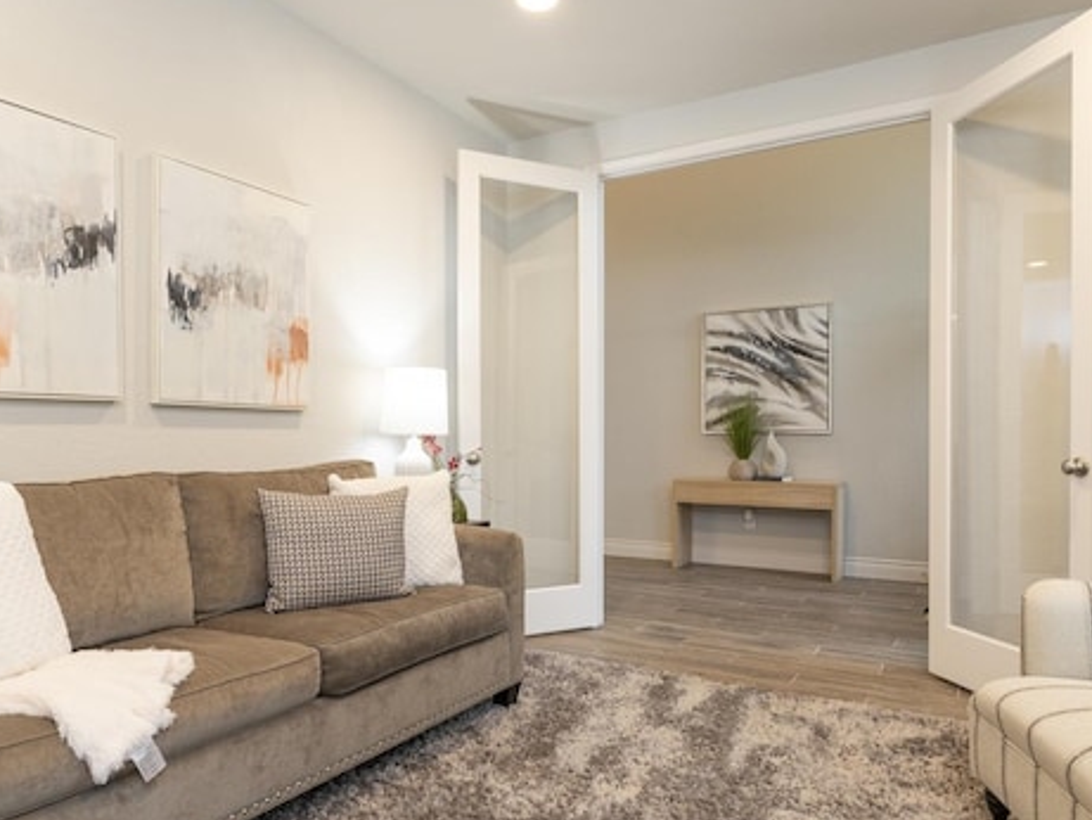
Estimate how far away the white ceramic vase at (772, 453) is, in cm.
576.2
